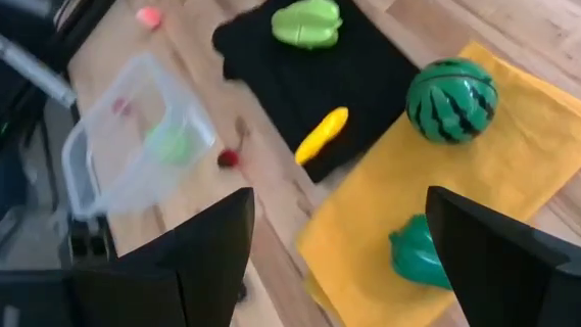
Prompt: Must the plain dark green pepper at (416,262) go left or right to be in the horizontal centre of the picture?
Response: left

Prompt: So, the striped green watermelon or the cloth at (354,76), which would you say is farther from the gripper's fingertips?
Response: cloth

Prompt: Retreating from the plain dark green pepper: gripper down or up in the image?
Response: up

Prompt: Hey, if I nudge the gripper 10 cm forward, are the fingertips going to end up short of the plain dark green pepper? Reply YES or NO.
Response: NO.

